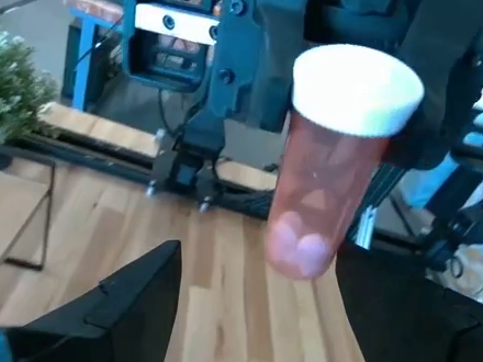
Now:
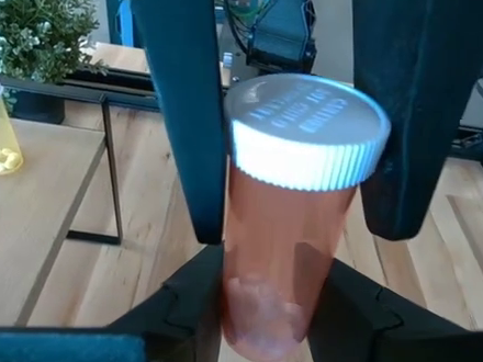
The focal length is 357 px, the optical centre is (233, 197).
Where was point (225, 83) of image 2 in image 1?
[154, 154]
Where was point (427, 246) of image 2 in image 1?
[283, 299]
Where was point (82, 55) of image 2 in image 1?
[40, 119]
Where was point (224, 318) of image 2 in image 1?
on the gripper
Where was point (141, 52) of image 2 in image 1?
[89, 117]
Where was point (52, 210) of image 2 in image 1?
[2, 234]
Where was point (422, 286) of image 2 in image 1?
[272, 328]
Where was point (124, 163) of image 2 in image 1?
[57, 208]
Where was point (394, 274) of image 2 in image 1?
[253, 317]
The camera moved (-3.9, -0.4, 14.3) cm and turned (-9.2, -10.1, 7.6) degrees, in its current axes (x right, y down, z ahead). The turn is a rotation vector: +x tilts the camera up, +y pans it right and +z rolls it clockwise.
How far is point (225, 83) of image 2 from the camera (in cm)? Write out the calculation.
In image 1: (154, 154)
Lens distortion: small
Without the rotation = (154, 154) rotated by (9.2, 10.1, -7.6) degrees = (208, 103)
Disparity in y = 103 - 83 = 20 px
Pixels from centre = 103 - 197 = -94 px
Depth = (focal length * move down - pixels from centre * move ahead) / disparity = (357 * (-0.4) - (-94) * 14.3) / 20 = (-142.8 - (-1344.2)) / 20 = 1201.4 / 20 = 60.1 cm
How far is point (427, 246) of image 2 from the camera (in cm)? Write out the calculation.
In image 1: (283, 299)
Lens distortion: small
Without the rotation = (283, 299) rotated by (9.2, 10.1, -7.6) degrees = (356, 231)
Disparity in x = 356 - 427 = -71 px
Pixels from centre = 356 - 233 = 123 px
Depth = (focal length * move right - pixels from centre * move ahead) / disparity = (357 * (-3.9) - 123 * 14.3) / (-71) = (-1392.3 - 1758.9) / (-71) = -3151.2 / (-71) = 44.4 cm
